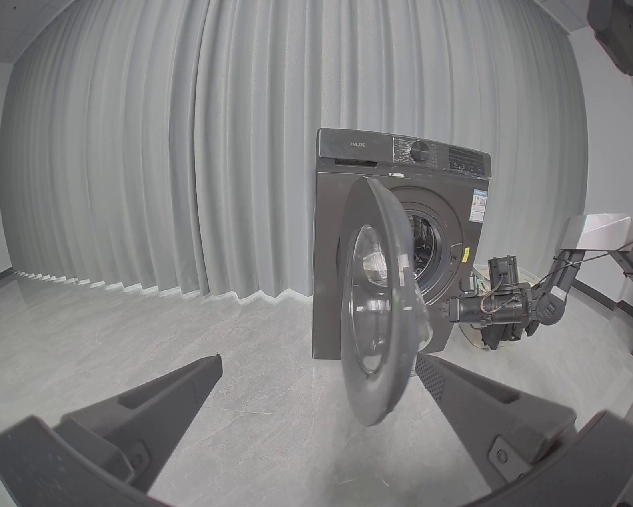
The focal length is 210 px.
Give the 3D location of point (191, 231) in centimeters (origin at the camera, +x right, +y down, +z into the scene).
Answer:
(-69.1, -12.3, 104.7)

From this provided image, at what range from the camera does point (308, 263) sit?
1194 millimetres

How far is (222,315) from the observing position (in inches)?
41.75

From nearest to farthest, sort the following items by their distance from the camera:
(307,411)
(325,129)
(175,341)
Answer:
(325,129) → (307,411) → (175,341)

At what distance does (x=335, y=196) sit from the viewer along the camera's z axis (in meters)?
0.58

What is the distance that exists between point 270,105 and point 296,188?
45.9 centimetres

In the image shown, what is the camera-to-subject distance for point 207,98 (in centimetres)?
86.6

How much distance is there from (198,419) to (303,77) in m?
1.51

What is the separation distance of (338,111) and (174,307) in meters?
1.44

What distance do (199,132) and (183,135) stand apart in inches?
3.67

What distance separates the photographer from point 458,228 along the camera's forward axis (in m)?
0.62

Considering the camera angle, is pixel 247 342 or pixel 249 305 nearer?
pixel 247 342

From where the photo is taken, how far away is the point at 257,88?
34.65 inches

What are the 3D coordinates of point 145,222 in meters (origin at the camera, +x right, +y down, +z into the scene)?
(-1.081, -0.194, 1.080)

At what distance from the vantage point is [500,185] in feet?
3.66

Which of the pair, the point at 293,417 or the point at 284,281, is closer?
the point at 293,417

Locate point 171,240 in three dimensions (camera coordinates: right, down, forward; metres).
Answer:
(-0.895, -0.083, 1.121)

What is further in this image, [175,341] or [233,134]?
[233,134]

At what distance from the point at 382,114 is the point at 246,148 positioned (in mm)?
740

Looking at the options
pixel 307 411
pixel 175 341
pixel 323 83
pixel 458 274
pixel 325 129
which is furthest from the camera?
pixel 323 83

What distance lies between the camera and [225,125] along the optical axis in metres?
0.92

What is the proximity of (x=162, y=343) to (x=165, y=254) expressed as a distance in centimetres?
58.8

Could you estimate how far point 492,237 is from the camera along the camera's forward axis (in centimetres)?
122.9
